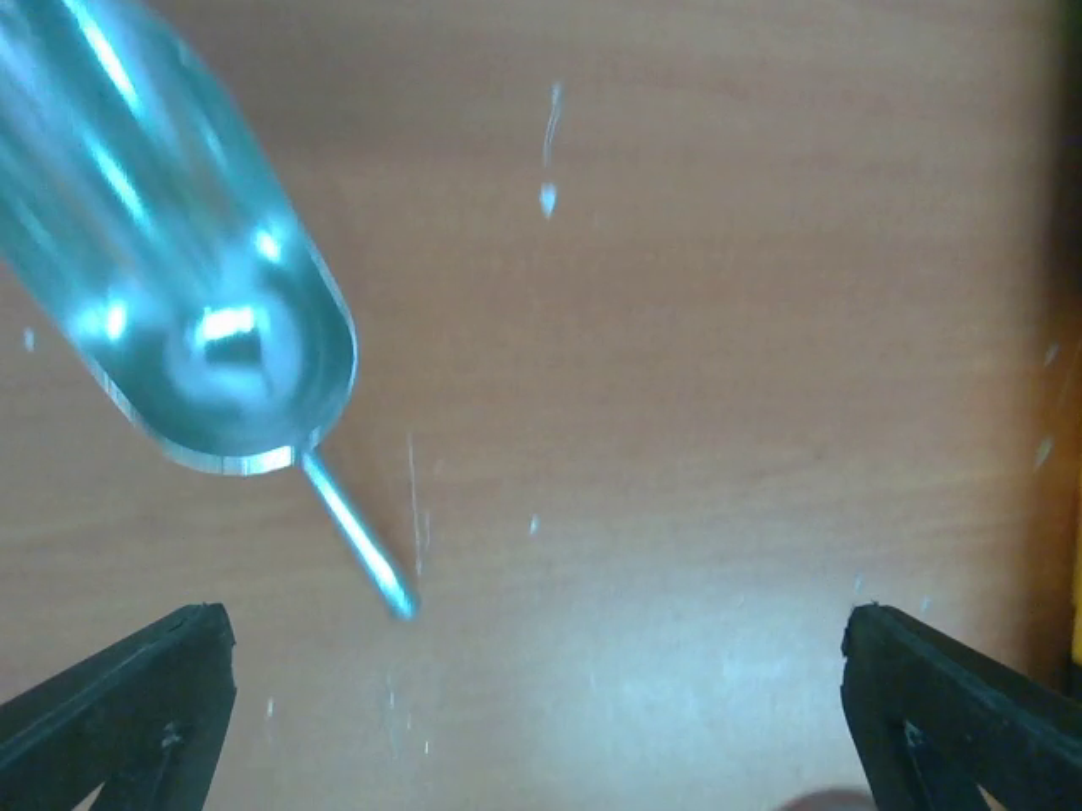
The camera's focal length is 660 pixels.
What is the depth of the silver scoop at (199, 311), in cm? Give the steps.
True size ≈ 7.4 cm
Edge pixels: (95, 375), (312, 244)
Apparent size = √((312 − 95)² + (375 − 244)²) = 253 px
Distance from the camera = focal length × true size / apparent size = 660 × 7.4 / 253 = 19.3 cm
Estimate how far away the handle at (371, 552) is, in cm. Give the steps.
True size ≈ 6.5 cm
Edge pixels: (306, 451), (413, 617)
Apparent size = √((413 − 306)² + (617 − 451)²) = 197 px
Distance from the camera = focal length × true size / apparent size = 660 × 6.5 / 197 = 21.8 cm
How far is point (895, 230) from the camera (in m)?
0.236
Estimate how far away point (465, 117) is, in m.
0.205
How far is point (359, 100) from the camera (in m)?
0.199
